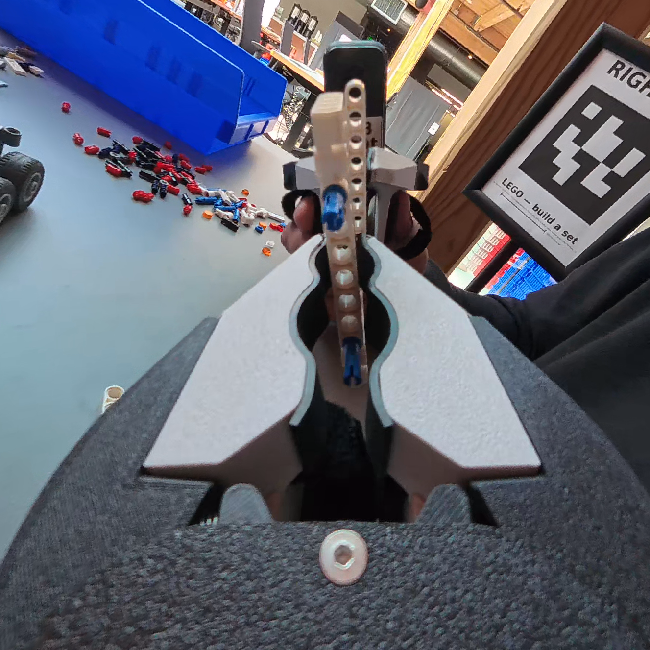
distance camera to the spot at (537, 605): 4.8 centimeters
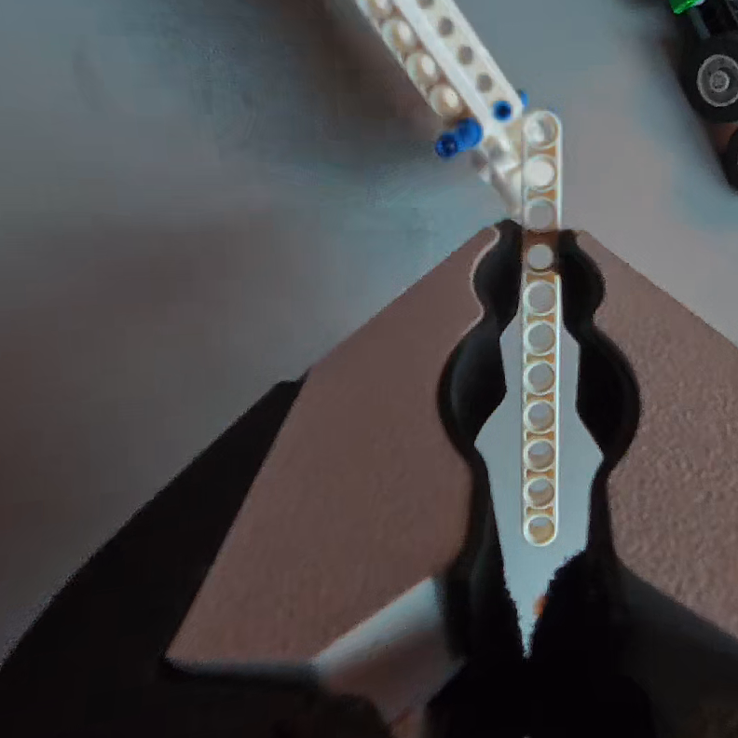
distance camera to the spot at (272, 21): 18.6 centimeters
